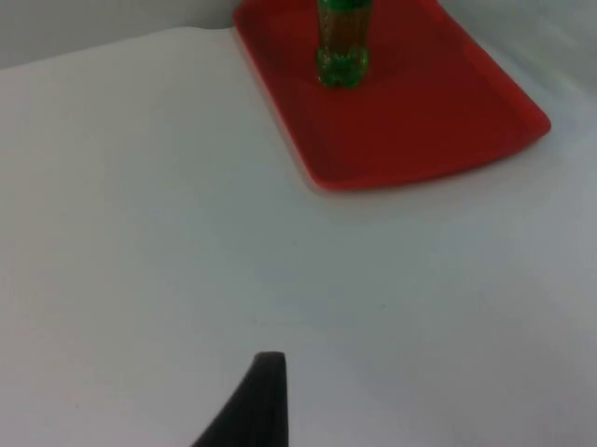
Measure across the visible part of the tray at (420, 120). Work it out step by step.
Actual span ≈ 27.3 cm
Edge pixels: (270, 94), (525, 94)
Span in pixels = 525 − 270 = 255 px
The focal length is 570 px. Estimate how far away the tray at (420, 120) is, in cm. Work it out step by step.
Depth = focal length × actual span / span in pixels = 570 × 27.3 / 255 = 61.0 cm
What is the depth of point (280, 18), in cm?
73.5
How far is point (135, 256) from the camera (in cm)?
49.3
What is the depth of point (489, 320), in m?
0.453
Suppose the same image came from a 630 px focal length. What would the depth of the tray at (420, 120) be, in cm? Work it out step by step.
Depth = focal length × actual span / span in pixels = 630 × 27.3 / 255 = 67.4 cm
